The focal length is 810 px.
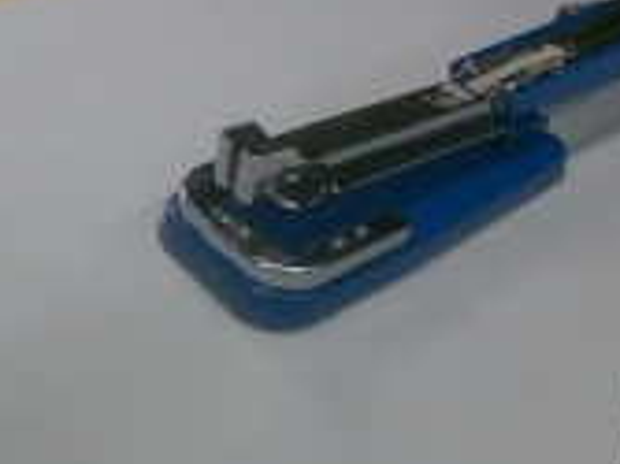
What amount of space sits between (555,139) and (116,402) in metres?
0.173

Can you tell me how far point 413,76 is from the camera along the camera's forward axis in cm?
32.7

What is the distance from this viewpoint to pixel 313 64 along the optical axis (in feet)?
1.063

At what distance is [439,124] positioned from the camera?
245 mm

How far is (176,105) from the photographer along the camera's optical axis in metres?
0.286

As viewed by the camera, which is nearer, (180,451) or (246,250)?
(180,451)

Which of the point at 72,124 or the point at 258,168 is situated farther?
the point at 72,124

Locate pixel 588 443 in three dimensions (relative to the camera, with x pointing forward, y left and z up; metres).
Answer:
(0.194, -0.063, -0.049)

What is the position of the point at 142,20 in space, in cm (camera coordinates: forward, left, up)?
(33.5, 7.0, 8.8)

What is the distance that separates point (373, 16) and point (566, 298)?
0.179m

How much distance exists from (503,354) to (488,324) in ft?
0.035

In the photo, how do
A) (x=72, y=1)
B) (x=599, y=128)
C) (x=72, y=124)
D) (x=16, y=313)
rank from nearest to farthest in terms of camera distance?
(x=16, y=313)
(x=72, y=124)
(x=599, y=128)
(x=72, y=1)

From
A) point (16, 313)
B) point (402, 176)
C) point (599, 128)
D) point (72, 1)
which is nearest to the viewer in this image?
point (16, 313)

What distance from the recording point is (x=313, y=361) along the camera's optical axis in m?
0.200

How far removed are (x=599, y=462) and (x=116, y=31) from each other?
0.777ft

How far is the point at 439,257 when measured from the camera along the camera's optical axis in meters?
0.240

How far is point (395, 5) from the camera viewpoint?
37.9 cm

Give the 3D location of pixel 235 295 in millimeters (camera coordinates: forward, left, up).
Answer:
(206, 20, -16)

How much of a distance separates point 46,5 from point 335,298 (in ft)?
0.677

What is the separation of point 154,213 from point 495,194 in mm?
103

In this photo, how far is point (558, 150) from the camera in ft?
0.908

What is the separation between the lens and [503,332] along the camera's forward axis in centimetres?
21.9

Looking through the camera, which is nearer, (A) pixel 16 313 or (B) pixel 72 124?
(A) pixel 16 313
